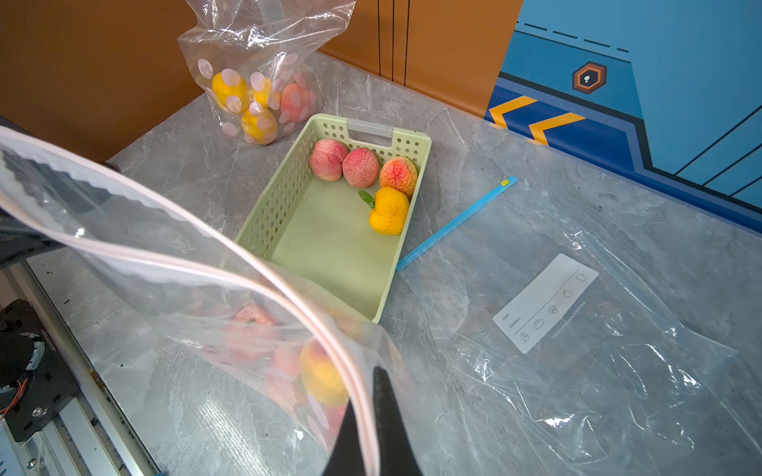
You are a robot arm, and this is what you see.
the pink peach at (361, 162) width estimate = 2.4in.
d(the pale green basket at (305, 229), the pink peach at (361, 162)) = 5.4in.
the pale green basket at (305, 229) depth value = 17.6in.
